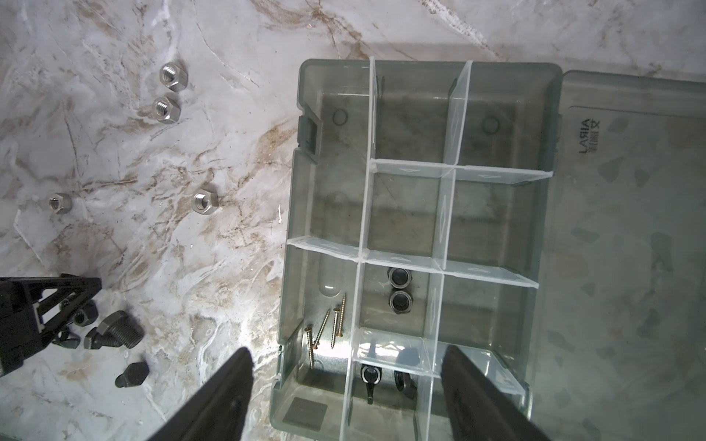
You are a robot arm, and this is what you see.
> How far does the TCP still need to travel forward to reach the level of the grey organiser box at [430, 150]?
0.176 m
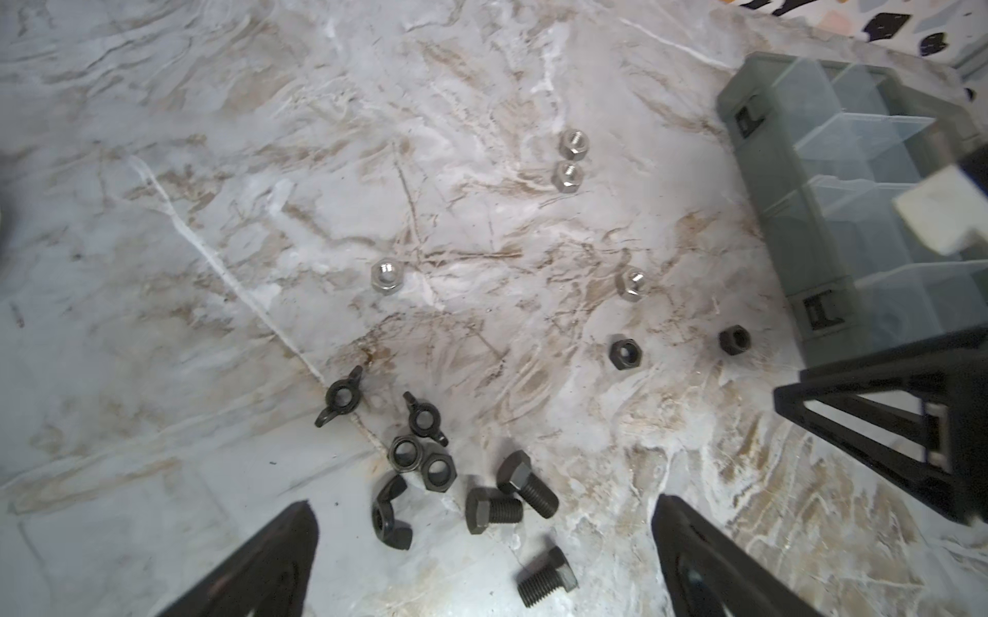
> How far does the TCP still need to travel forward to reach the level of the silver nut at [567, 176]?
0.267 m
